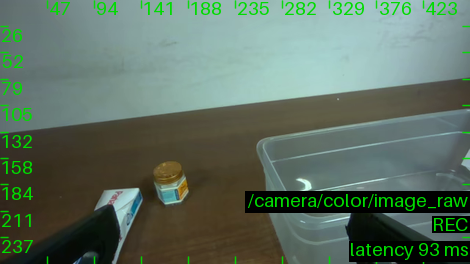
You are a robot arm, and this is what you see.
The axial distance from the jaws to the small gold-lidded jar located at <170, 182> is 18 centimeters.
